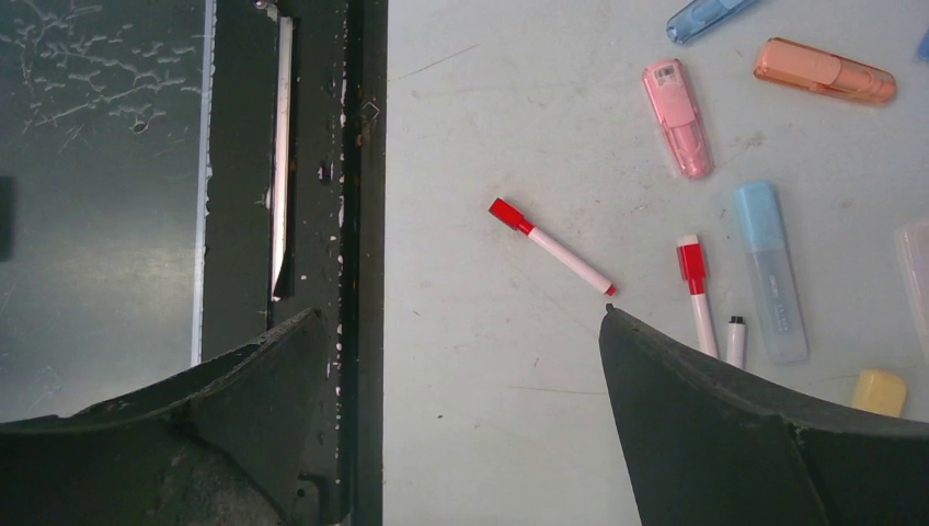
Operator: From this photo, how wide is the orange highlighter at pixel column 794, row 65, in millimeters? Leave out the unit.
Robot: 25
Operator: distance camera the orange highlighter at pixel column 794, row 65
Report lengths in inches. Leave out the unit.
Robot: 12.2
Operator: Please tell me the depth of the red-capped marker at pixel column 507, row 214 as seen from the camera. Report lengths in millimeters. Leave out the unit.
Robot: 337
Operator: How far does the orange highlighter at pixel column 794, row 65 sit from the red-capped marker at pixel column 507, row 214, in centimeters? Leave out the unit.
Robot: 21.3
